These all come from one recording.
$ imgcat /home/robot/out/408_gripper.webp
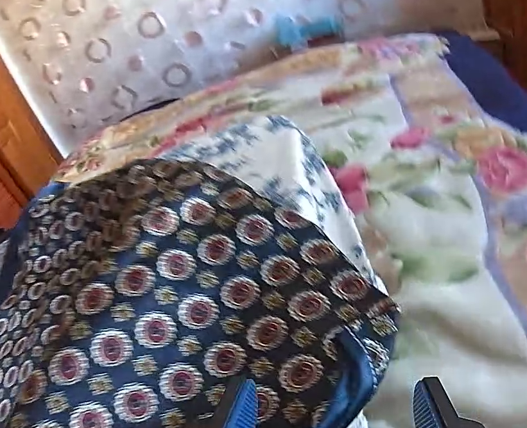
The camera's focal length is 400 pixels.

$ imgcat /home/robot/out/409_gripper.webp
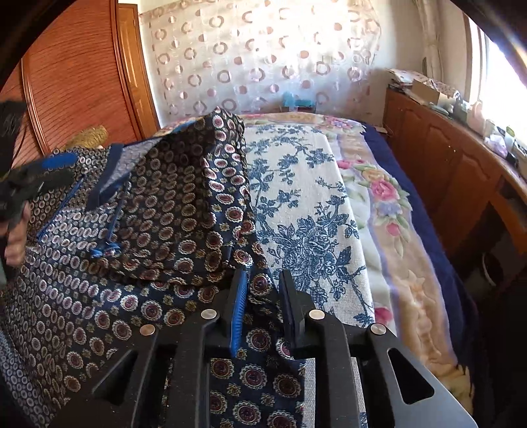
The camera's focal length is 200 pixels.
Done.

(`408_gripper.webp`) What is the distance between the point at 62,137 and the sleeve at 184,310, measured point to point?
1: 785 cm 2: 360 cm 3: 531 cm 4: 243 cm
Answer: 4
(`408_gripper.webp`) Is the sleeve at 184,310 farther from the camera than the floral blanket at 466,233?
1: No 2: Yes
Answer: 1
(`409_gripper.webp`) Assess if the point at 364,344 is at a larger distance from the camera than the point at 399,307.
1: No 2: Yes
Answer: 1
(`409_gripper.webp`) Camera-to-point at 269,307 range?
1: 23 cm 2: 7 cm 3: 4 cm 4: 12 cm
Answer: 4
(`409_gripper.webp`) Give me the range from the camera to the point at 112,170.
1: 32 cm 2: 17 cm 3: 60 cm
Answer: 1
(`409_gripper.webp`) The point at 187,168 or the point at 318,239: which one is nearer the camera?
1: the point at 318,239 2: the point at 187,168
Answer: 1
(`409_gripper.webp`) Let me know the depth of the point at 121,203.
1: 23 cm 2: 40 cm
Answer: 1
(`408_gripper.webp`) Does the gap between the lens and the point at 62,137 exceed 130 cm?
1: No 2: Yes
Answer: 2
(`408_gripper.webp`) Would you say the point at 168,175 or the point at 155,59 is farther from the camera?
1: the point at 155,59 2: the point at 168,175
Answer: 1
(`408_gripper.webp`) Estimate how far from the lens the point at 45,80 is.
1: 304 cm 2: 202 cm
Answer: 2
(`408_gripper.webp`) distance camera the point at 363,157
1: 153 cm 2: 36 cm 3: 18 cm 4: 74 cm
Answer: 4
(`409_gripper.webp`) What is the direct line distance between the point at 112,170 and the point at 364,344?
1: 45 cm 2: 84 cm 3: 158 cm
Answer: 1
